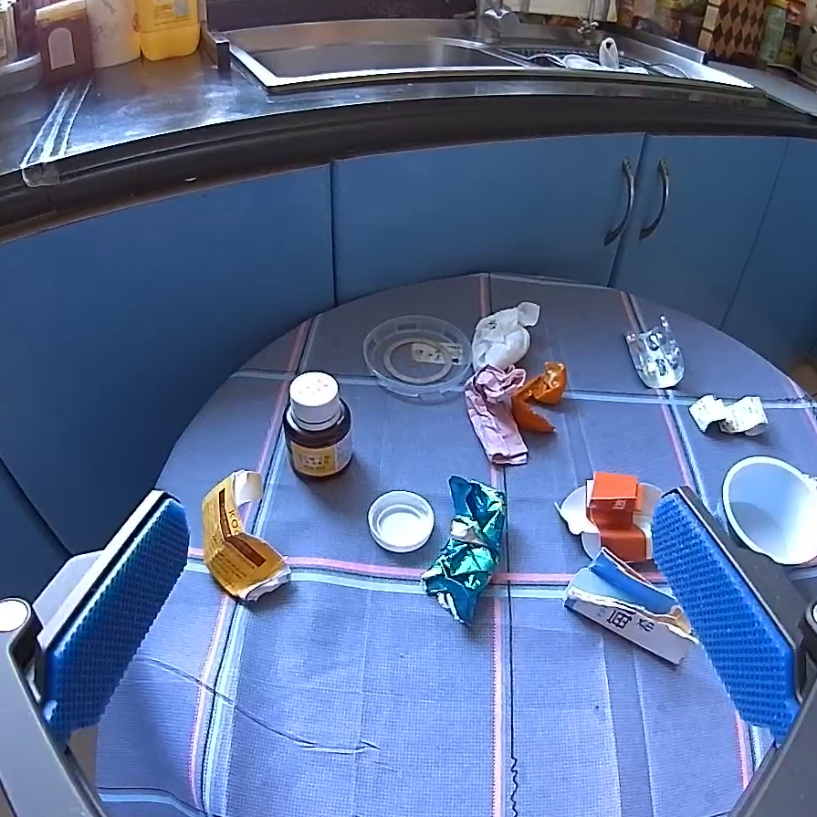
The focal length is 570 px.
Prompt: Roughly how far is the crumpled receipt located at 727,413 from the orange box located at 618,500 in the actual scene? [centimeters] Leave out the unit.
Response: 16.9

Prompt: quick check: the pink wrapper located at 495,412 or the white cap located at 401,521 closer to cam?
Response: white cap

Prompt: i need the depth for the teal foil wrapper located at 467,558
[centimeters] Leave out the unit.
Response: 31.2

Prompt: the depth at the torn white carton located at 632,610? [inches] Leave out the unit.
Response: 11.1

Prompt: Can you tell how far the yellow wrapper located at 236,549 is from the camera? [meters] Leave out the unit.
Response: 0.302

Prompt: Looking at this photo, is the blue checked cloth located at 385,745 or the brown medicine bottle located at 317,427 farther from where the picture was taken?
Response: brown medicine bottle

